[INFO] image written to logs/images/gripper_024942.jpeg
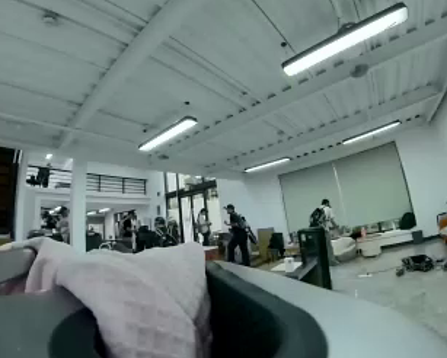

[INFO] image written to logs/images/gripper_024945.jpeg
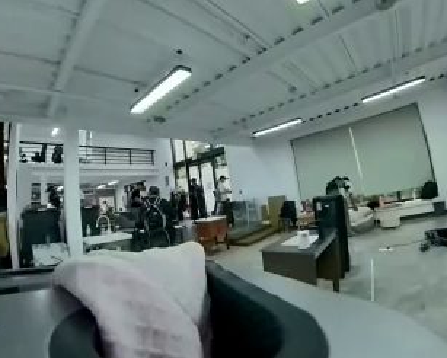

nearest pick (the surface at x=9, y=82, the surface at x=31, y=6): the surface at x=31, y=6
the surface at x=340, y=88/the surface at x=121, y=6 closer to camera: the surface at x=121, y=6
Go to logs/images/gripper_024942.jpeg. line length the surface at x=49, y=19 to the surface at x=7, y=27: 0.5 m
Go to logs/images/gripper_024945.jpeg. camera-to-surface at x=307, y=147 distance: 5.5 m
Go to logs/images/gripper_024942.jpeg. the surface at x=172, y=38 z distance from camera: 1.7 m
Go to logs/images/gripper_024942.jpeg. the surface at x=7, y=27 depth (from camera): 1.1 m
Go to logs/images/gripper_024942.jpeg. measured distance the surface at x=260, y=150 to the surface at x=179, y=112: 2.6 m
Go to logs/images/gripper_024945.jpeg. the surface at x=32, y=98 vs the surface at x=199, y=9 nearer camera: the surface at x=199, y=9
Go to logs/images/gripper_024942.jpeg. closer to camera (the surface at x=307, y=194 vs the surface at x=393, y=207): the surface at x=393, y=207
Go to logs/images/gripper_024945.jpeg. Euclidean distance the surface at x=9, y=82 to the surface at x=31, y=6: 1.4 m
